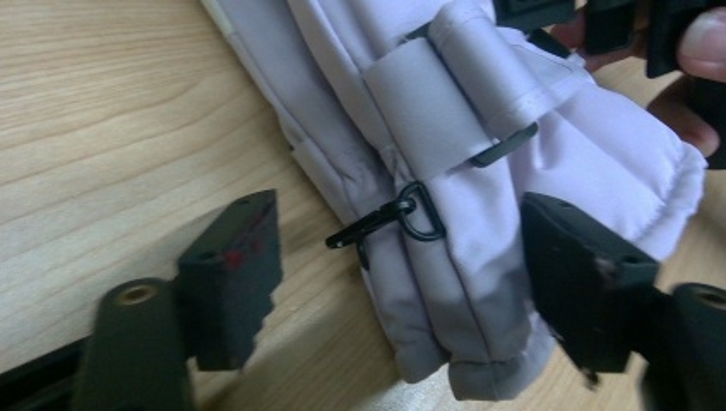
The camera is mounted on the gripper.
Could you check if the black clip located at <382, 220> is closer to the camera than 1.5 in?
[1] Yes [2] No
[2] No
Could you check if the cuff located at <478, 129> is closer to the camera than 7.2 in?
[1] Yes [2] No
[1] Yes
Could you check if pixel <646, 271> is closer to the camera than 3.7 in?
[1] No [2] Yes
[2] Yes
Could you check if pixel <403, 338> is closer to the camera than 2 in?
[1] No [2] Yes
[1] No
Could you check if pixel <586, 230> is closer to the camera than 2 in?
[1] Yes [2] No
[2] No
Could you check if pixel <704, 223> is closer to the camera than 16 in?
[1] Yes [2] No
[1] Yes
